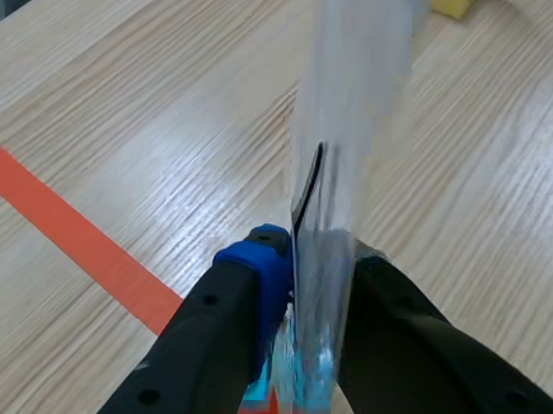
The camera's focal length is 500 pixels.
How far is the surface at (97, 144) from me, looking through this camera? Give it in centimeters. No need to be exact.
about 29 cm
What is the distance between the camera and the surface at (467, 385)? Give it in centimeters. No need to be exact.
about 7 cm
Tell me the distance from the viewpoint to the surface at (145, 12). Give it in centimeters. No need to be exact.
about 34 cm
Does the camera see the surface at (122, 83) from a shorter distance than the surface at (56, 410)? (yes/no)
no
How far does the camera sit from the surface at (75, 306)? Give it in centimeters. No need to be exact.
about 24 cm
Tell me the distance from the viewpoint to the surface at (257, 127). Give it in centimeters. No need to be exact.
about 29 cm
How far is it from the surface at (467, 385) over to the surface at (56, 410)? Give it in centimeters. No need to be exact.
about 20 cm
Work out how far the surface at (75, 306) is from the surface at (257, 127). Give it in centimeters. No need to be exact.
about 14 cm
